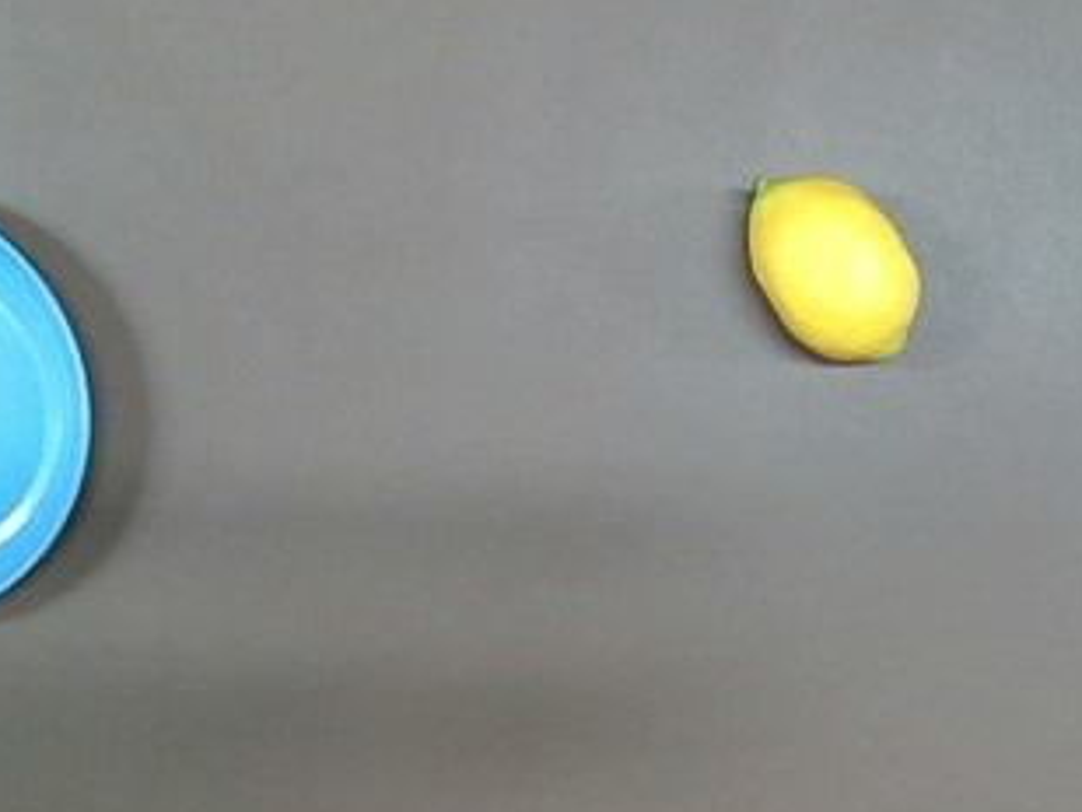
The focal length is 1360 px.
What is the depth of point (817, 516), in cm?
61.9
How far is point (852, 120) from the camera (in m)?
0.598
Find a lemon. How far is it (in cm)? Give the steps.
Position in the image: (831, 260)
Endpoints: (835, 180), (835, 358)
Span in pixels = 358 - 180 = 178 px
True span ≈ 7.3 cm
Depth = focal length × true span / span in pixels = 1360 × 7.3 / 178 = 55.8 cm
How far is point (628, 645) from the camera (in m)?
0.627
